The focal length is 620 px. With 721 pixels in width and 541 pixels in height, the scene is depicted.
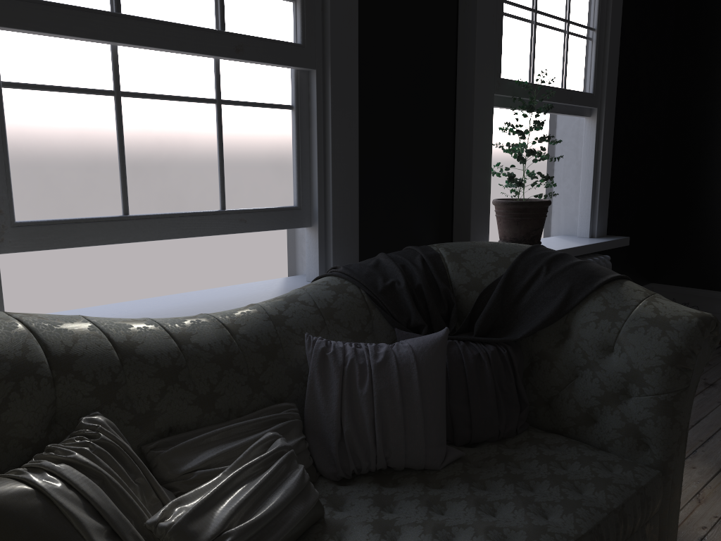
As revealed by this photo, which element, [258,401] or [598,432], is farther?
[598,432]

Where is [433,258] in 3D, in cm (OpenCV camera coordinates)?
(31, -11, 265)

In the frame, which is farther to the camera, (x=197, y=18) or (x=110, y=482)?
(x=197, y=18)

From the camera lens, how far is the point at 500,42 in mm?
3779

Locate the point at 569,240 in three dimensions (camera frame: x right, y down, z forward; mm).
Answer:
(1590, -323, 4754)

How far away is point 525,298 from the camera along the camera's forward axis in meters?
2.53

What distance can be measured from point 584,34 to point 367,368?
355cm

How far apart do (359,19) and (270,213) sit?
1.12 m

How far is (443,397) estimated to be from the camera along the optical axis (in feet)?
7.19

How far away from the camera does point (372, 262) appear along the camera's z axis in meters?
2.63

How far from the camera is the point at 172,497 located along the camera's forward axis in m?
1.70

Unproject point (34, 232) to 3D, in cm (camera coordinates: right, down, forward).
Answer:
(-112, -17, 215)

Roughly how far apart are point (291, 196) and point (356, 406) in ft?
4.00

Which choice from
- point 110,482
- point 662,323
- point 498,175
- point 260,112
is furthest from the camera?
point 498,175

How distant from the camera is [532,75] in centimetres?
410

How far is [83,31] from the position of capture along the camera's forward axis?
213 centimetres

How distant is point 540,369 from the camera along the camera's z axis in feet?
8.24

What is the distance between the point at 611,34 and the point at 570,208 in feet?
4.38

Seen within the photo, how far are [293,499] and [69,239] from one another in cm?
127

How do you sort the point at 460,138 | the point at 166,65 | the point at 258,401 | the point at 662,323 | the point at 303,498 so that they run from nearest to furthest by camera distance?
the point at 303,498, the point at 258,401, the point at 662,323, the point at 166,65, the point at 460,138

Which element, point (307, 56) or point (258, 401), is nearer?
point (258, 401)

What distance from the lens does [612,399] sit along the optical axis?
2313mm

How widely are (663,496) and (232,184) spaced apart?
2.08 meters
